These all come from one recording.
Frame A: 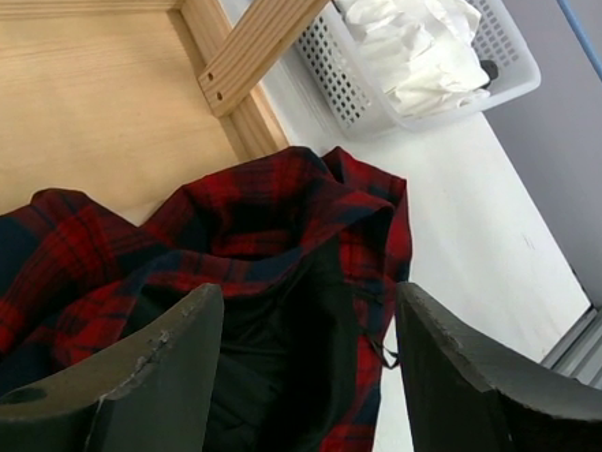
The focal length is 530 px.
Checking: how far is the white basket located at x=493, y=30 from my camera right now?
Close to 761 mm.
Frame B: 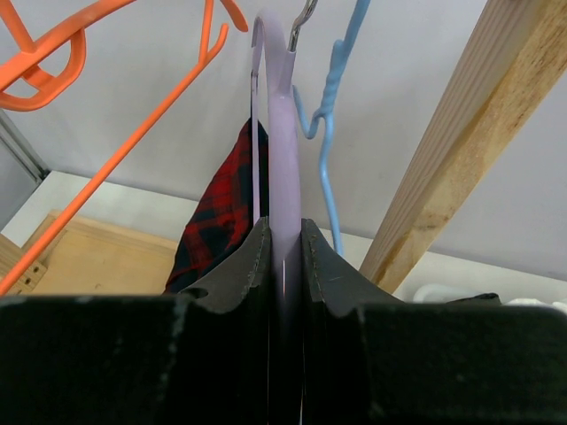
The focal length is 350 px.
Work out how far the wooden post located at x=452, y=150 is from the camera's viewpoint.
Around 137 mm.
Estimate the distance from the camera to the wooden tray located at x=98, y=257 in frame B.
Depth: 668 mm.
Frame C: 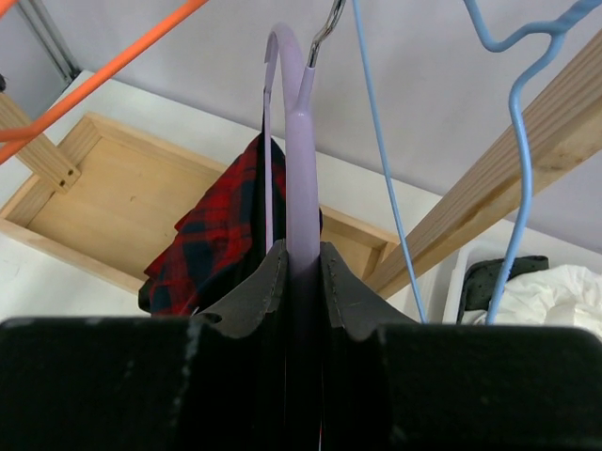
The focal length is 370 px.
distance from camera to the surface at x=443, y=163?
About 597 mm from the camera.
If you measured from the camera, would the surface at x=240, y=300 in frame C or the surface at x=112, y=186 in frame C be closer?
Should be the surface at x=240, y=300 in frame C.
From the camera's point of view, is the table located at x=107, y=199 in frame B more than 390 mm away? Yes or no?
Yes.
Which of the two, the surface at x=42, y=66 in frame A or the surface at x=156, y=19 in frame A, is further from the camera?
The more distant is the surface at x=156, y=19 in frame A.
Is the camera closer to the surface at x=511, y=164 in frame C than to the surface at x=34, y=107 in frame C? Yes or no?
Yes.
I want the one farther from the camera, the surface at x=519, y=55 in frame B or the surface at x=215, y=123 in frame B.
That would be the surface at x=215, y=123 in frame B.
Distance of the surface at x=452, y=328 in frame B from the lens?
The depth is 37 mm.
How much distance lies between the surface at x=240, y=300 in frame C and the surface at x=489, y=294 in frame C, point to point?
Just about 551 mm.
